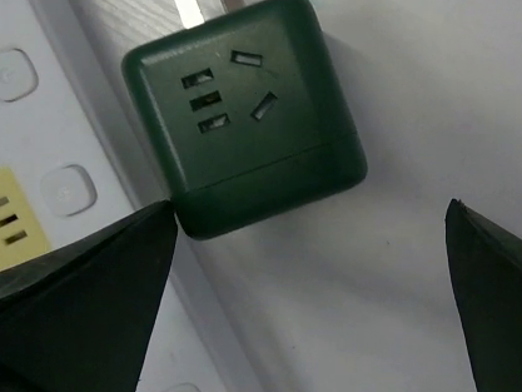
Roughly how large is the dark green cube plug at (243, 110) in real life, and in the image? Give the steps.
Real size ≈ 5.5 cm
Edge pixels: (211, 21), (280, 211)
Size in pixels = √((280 − 211)² + (211 − 21)²) = 202 px
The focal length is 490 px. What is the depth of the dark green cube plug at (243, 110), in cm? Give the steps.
Distance = focal length × real size ÷ size in pixels = 490 × 5.5 ÷ 202 = 13.3 cm
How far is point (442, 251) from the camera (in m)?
0.20
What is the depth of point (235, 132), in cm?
13.4
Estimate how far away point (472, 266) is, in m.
0.12
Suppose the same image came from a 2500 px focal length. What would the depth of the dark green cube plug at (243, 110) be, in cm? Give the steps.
Distance = focal length × real size ÷ size in pixels = 2500 × 5.5 ÷ 202 = 68.1 cm
